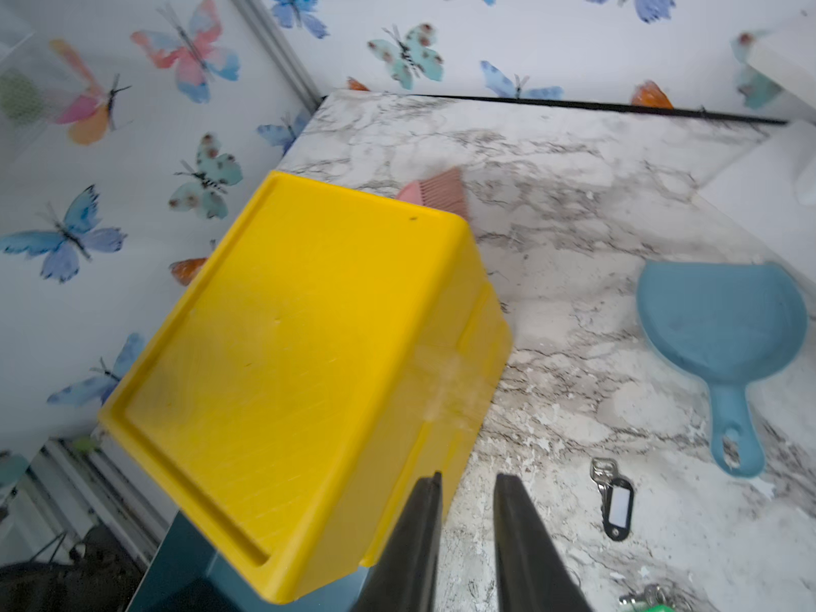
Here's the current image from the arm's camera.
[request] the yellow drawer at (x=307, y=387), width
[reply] Roughly 0.268 m
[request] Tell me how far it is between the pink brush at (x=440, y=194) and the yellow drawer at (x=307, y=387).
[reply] Roughly 0.382 m
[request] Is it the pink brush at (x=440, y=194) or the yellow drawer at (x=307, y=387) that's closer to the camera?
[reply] The yellow drawer
